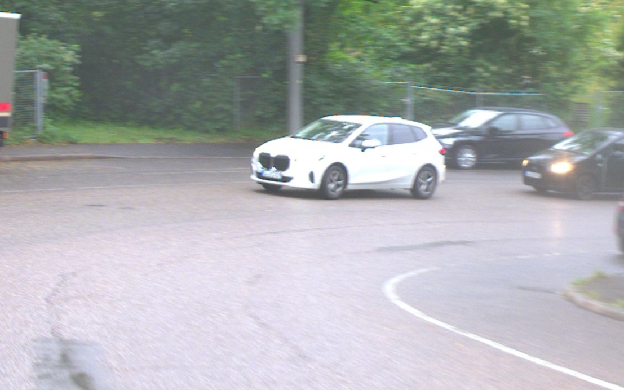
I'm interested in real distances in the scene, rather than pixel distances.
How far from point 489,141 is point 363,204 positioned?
45.4 feet

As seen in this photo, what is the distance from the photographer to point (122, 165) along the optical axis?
38280mm

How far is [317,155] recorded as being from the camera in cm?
3691

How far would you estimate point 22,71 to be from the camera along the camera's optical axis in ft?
119

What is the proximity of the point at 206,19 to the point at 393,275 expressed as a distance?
30.8 meters

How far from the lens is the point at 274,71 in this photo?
49.6 m

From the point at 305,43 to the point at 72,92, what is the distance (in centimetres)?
712

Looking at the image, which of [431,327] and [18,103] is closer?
[431,327]

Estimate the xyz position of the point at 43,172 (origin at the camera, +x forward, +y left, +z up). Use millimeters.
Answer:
(35637, 4960, 415)

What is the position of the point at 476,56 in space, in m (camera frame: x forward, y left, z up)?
(54.01, -4.59, 3.87)

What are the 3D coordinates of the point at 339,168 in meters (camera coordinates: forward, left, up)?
(36.83, -0.53, 0.50)

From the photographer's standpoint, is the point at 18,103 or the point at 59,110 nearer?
the point at 18,103

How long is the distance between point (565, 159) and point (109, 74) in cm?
1478

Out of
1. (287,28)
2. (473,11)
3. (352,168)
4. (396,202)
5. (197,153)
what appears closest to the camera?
(396,202)

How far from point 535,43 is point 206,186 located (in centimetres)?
2216

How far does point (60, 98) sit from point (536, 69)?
1576cm

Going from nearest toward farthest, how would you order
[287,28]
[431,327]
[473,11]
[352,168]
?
[431,327] → [352,168] → [287,28] → [473,11]

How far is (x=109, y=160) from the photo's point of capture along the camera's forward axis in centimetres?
3883

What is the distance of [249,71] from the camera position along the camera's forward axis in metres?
49.1

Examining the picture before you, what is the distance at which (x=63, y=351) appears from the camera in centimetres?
1286

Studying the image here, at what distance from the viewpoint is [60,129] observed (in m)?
43.7

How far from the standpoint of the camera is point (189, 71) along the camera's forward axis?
5099 centimetres

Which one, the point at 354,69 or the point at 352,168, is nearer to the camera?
the point at 352,168
